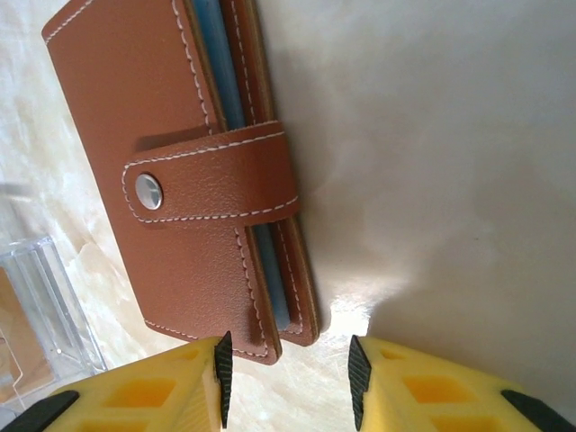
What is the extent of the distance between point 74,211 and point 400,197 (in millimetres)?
178

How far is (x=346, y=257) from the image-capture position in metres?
0.090

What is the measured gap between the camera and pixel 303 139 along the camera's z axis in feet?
0.283

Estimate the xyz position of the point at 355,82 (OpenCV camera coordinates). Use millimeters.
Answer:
(14, -29, 74)

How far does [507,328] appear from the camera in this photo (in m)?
0.072

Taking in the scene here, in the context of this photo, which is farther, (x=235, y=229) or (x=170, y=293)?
(x=170, y=293)

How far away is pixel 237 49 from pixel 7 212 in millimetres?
278

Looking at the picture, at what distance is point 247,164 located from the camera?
79 mm

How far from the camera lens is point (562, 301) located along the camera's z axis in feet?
0.210

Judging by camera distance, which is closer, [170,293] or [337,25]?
[337,25]

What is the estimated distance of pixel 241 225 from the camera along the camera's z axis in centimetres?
8.6

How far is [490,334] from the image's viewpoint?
74 millimetres

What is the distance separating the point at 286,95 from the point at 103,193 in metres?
0.084

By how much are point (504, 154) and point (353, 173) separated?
30 millimetres

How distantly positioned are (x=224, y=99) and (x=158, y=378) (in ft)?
0.208

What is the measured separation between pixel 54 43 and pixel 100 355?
207 millimetres

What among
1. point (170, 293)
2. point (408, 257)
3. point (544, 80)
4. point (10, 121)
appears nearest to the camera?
point (544, 80)

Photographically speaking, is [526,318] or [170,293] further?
[170,293]

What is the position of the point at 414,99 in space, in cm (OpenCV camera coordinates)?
(2.4, -2.3, 6.8)

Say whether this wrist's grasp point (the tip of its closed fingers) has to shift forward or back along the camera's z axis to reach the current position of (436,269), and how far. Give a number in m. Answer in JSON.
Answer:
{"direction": "back", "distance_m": 0.017}

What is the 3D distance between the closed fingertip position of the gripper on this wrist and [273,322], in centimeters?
0.9

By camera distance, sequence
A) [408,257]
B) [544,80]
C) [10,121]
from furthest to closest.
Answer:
[10,121] > [408,257] > [544,80]

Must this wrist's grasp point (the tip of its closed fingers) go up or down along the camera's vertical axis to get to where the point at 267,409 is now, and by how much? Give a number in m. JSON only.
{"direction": "down", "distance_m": 0.038}

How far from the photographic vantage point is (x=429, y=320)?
0.082 m

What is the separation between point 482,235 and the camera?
2.70 inches

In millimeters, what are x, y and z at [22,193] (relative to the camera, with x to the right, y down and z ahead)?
(-175, -18, 231)

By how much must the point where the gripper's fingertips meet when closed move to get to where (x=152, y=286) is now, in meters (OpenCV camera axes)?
(-0.051, -0.011, 0.036)
